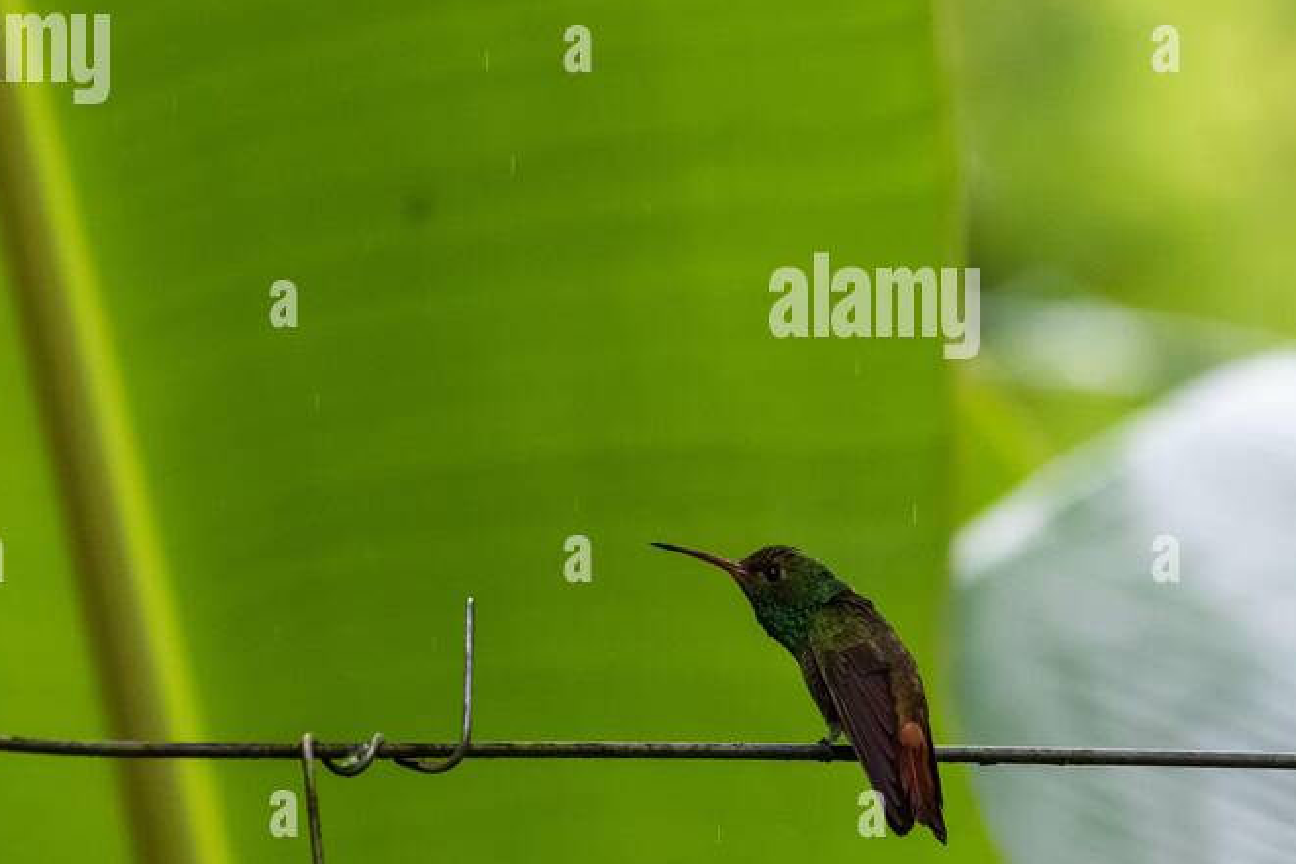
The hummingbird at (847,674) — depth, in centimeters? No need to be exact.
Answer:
75
